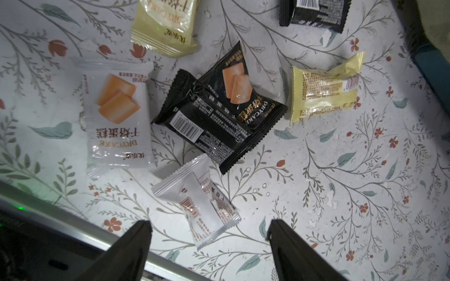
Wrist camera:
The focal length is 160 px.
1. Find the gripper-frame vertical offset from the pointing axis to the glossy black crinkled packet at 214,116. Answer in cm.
up: 4.3 centimetres
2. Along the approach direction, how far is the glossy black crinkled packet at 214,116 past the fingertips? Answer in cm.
6.8 centimetres
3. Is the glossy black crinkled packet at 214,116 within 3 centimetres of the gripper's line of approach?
no
